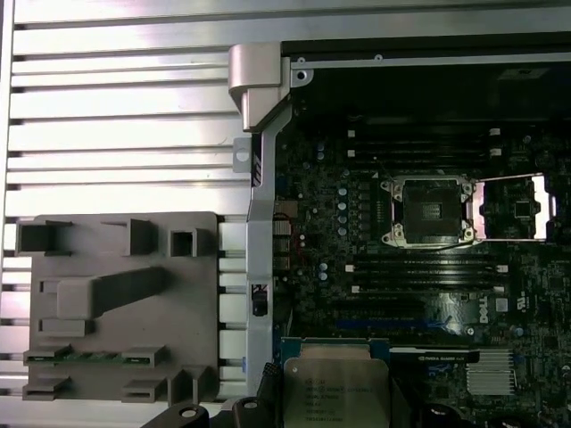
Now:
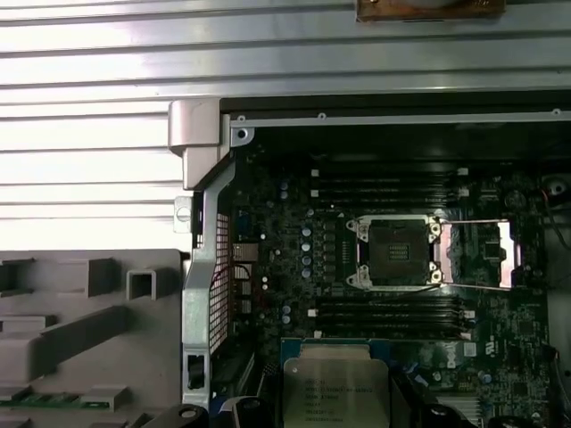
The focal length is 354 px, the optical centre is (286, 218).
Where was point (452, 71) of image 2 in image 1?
hidden
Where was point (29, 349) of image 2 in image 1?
[90, 289]
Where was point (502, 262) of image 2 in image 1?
[536, 215]
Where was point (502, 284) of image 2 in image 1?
[537, 236]
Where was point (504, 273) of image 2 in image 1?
[539, 225]
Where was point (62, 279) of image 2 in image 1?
[100, 242]
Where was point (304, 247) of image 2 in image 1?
[340, 206]
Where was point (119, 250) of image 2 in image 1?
[156, 213]
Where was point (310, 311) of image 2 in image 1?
[347, 266]
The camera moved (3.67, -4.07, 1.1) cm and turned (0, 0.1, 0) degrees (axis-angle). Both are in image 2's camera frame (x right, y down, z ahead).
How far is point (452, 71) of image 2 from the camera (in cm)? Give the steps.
Same point in image 1: hidden, so can't triangulate
Estimated depth ≈ 37.9 cm
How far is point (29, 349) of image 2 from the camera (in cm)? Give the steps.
Same point in image 1: (90, 289)
Lens distortion: small
With the camera's turn undone = (90, 289) rotated by (0, -0.1, 0) degrees = (89, 289)
Parallax in x = 89 - 29 = 60 px
Pixels from centre = 89 - 286 = -197 px
Depth = (focal length · move right - pixels from centre · move ahead) / parallax = (354 · 3.67 - (-197) · 1.1) / 60 = (1299.18 - (-216.7)) / 60 = 1515.88 / 60 = 25.3 cm
